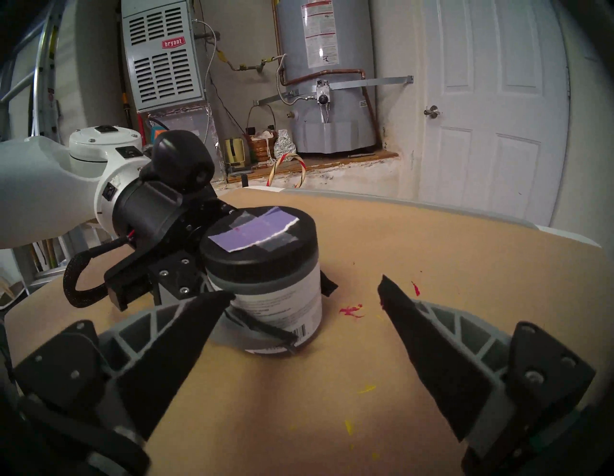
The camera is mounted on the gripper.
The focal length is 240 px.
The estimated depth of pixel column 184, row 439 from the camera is 10.4 centimeters.
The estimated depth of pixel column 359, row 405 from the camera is 11.9 centimeters.
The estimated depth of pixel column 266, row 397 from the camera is 12.7 centimeters.
